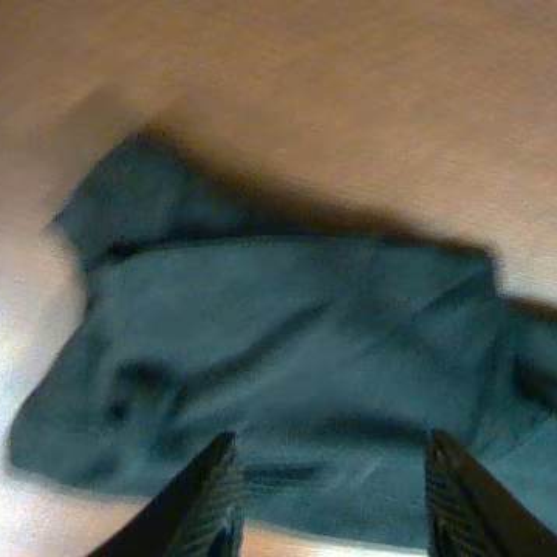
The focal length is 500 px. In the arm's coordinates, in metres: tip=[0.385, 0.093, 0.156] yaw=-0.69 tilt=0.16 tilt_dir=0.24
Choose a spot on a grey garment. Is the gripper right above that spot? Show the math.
Grey garment: pixel (321, 342)
Spot straight below the gripper: (306, 246)
Gap right in the image ≈ 0.007 m
Gap up in the image ≈ -0.049 m
Image right, in the arm's axes = (cos(yaw), sin(yaw)) = (cos(-0.69), sin(-0.69)) = (0.771, -0.637)
Image up, in the arm's axes = (-sin(yaw), cos(yaw)) = (0.637, 0.771)
Move = gap right × image right + gap up × image up = 0.007 × (0.771, -0.637) + (-0.049) × (0.637, 0.771) = (-0.026, -0.042) m
Goal = tip + move = (0.385, 0.093) + (-0.026, -0.042) = (0.359, 0.051) m
Length of the move = √((-0.026)² + (-0.042)²) = 0.049 m
Lined up (within 0.02 m)? 0.049 ≥ 0.02, so no
